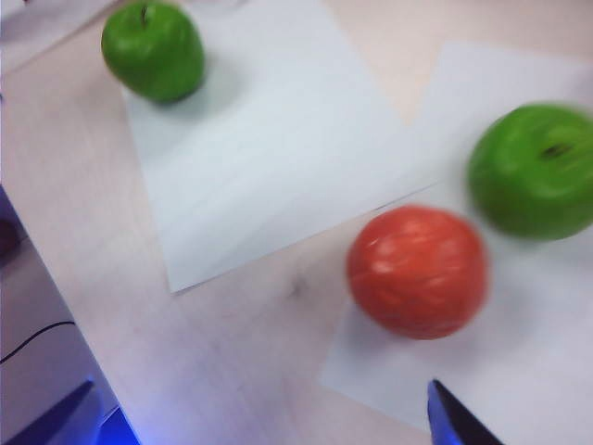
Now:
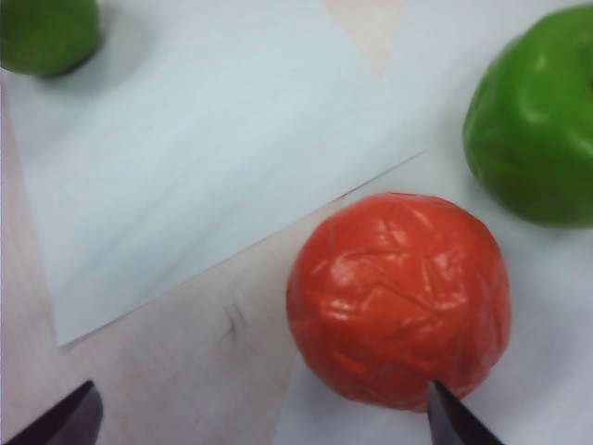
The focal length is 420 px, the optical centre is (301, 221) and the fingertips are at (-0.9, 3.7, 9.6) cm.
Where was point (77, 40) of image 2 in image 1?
[190, 79]
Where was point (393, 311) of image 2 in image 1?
[417, 269]
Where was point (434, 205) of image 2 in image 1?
[444, 214]
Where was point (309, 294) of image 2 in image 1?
[364, 259]
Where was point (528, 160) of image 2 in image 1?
[504, 193]
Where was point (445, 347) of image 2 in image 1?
[447, 292]
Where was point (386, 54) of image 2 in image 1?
[414, 112]
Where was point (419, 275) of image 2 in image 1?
[433, 251]
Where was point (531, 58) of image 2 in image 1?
[506, 133]
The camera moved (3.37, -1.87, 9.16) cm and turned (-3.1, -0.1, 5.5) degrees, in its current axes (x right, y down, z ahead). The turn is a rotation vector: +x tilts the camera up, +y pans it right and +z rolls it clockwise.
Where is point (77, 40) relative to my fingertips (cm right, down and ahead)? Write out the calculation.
Match in image 1: (190, 79)
Lens distortion: small
Without the rotation = (190, 79) rotated by (3.1, 0.1, -5.5) degrees = (174, 65)
Disparity in x = 174 - 77 = 97 px
Pixels from centre = 174 - 301 = -127 px
Depth = (focal length × move right - pixels from centre × move ahead) / disparity = (420 × 3.37 - (-127) × 9.16) / 97 = (1415.4 - (-1163.32)) / 97 = 2578.72 / 97 = 26.6 cm
Right of the camera = (x - centre x) × depth / focal length = (77 - 301) × 26.6 / 420 = -14.2 cm
Down from the camera = (y - centre y) × depth / focal length = (40 - 221) × 26.6 / 420 = -11.5 cm
From the fingertips = (right, down, depth) - fingertips = (-14.2, -11.5, 26.6) - (-0.9, 3.7, 9.6) = (-13.3, -15.2, 17.0) cm
If I closed now, would that point be between the fingertips? no
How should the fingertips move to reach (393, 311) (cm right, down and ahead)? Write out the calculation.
Match in image 1: (417, 269)
Lens distortion: small
Without the rotation = (417, 269) rotated by (3.1, 0.1, -5.5) degrees = (420, 235)
Disparity in y = 235 - 311 = -76 px
Pixels from centre = 235 - 221 = 14 px
Depth = (focal length × move down - pixels from centre × move ahead) / disparity = (420 × (-1.87) - 14 × 9.16) / (-76) = (-785.4 - 128.24) / (-76) = -913.64 / (-76) = 12.0 cm
Right of the camera = (x - centre x) × depth / focal length = (393 - 301) × 12.0 / 420 = 2.6 cm
Down from the camera = (y - centre y) × depth / focal length = (311 - 221) × 12.0 / 420 = 2.6 cm
From the fingertips = (right, down, depth) - fingertips = (2.6, 2.6, 12.0) - (-0.9, 3.7, 9.6) = (3.5, -1.1, 2.4) cm
If I closed now, would that point be between the fingertips? no
